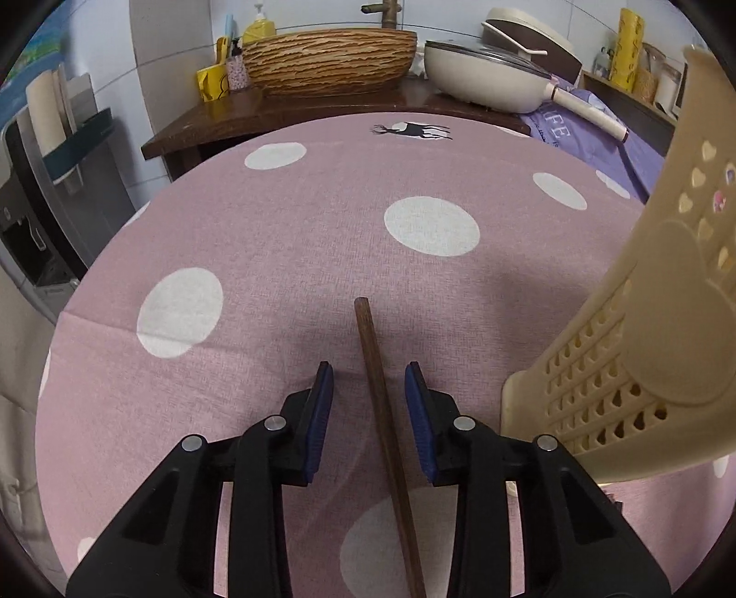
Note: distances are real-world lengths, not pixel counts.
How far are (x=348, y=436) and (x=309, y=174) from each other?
0.721ft

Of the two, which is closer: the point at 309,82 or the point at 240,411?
the point at 240,411

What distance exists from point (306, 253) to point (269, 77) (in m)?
0.460

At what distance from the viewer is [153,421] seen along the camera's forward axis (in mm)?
106

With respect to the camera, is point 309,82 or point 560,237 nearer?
point 560,237

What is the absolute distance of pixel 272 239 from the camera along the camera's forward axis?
186mm

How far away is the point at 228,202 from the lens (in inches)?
8.49

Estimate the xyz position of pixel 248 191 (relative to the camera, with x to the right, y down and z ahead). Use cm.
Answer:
(-10.7, -9.4, 22.5)

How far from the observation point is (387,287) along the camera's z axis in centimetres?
16.2

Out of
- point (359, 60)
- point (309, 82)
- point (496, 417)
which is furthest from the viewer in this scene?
point (309, 82)

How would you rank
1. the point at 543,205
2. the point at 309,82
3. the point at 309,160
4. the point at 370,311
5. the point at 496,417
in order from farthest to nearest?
the point at 309,82 → the point at 309,160 → the point at 543,205 → the point at 370,311 → the point at 496,417

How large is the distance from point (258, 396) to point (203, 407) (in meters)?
0.031

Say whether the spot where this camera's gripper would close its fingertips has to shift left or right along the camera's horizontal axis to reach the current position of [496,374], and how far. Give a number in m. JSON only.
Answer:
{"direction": "right", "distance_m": 0.065}

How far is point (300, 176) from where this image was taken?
0.778ft

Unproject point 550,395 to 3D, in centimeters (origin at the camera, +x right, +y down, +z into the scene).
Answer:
(6.8, 3.7, 8.5)

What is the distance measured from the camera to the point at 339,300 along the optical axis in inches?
6.13

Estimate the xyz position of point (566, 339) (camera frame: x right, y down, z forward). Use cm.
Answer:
(7.0, 1.5, 8.1)

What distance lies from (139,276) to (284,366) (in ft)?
0.488

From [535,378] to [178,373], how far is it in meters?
0.174

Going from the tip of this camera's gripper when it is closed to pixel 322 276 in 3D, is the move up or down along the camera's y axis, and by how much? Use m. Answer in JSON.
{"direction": "up", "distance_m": 0.047}

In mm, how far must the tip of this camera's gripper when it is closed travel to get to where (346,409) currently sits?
21

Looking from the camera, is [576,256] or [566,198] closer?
[576,256]

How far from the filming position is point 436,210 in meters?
0.207

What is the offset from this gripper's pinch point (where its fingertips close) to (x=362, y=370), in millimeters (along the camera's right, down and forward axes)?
(-2, 0, 1)

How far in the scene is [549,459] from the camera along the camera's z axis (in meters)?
0.055

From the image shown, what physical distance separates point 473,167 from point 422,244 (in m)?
0.146

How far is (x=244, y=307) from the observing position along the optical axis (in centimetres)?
15.1
